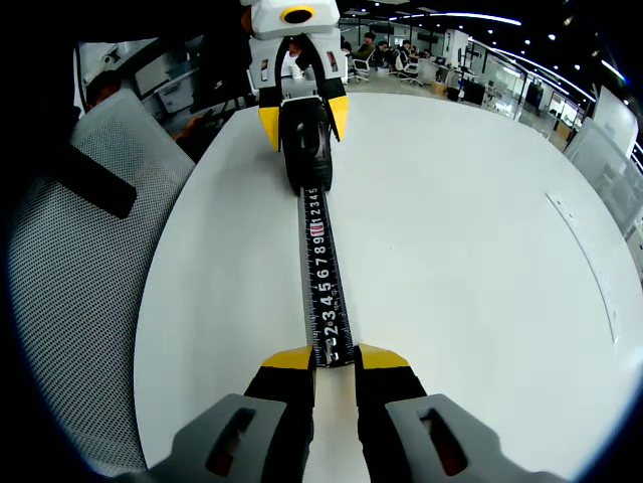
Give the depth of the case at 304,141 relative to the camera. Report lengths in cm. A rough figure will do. approx. 17 centimetres
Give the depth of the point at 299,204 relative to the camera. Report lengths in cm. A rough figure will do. approx. 20 centimetres
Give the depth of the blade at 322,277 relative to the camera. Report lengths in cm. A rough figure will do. approx. 14 centimetres
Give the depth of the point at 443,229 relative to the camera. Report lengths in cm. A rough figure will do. approx. 18 centimetres
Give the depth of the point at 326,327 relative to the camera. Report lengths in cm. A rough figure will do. approx. 12 centimetres
